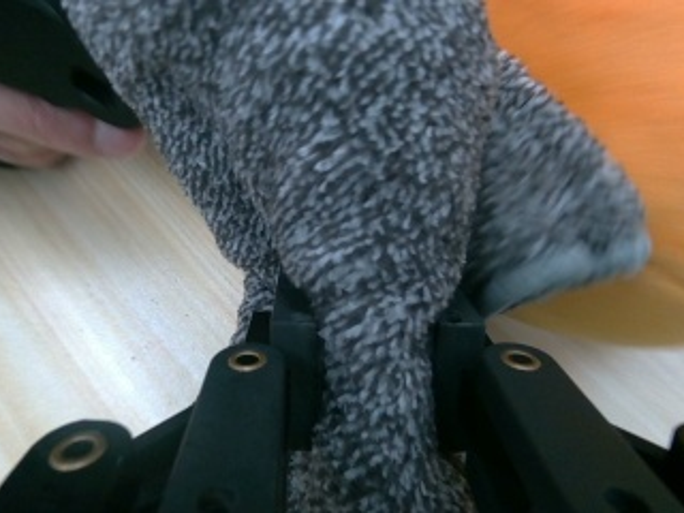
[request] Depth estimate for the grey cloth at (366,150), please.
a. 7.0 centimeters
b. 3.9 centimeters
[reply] a.
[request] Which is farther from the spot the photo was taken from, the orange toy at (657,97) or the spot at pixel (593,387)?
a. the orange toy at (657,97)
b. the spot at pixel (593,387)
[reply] a.
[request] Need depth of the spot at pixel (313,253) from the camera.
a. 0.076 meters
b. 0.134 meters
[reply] a.
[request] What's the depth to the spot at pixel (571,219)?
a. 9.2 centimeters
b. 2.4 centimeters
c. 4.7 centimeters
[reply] a.
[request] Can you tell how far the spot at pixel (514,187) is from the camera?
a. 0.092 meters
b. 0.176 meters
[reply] a.
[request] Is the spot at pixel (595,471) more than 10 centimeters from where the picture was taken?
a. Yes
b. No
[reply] b.
